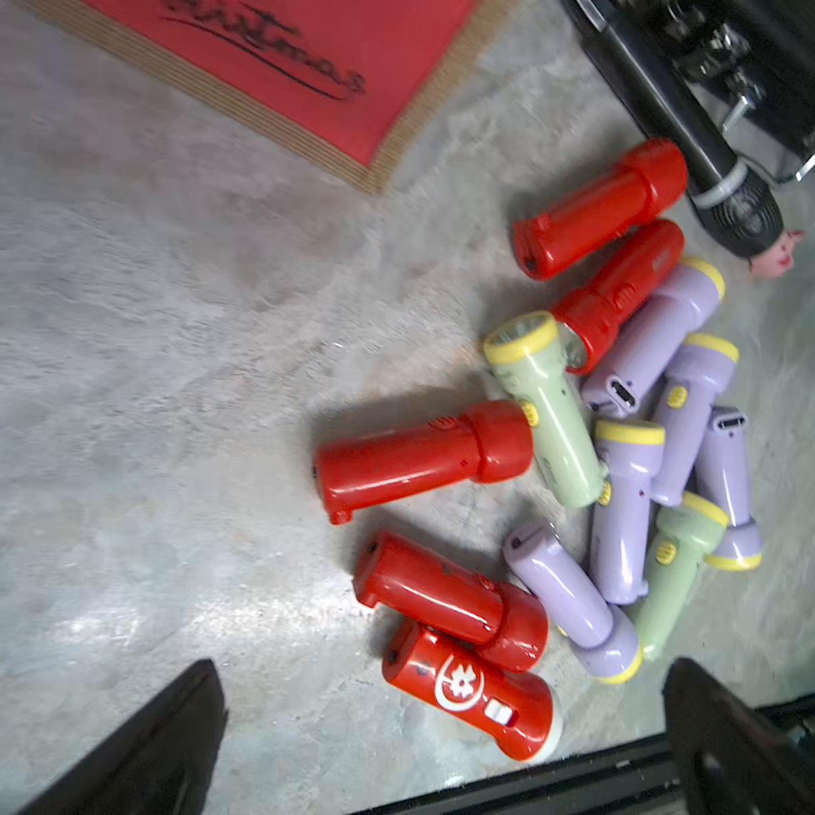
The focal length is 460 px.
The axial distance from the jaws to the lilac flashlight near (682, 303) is 26.6 cm.
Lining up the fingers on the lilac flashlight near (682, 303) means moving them 17.5 cm right and 0.7 cm up.
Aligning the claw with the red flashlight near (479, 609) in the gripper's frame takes 2.3 cm right and 13.4 cm down.
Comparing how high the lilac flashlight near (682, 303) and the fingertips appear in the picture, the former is higher.
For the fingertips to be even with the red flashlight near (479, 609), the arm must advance 13.4 cm.
